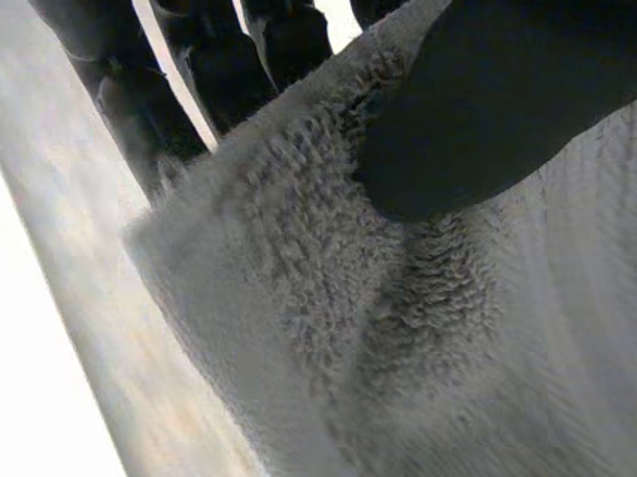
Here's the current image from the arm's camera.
* **the spot at pixel (234, 461) z distance from camera:** 58.5 centimetres
* **the spot at pixel (54, 267) range from camera:** 73.6 centimetres
* **camera range to the spot at pixel (126, 282):** 69.1 centimetres
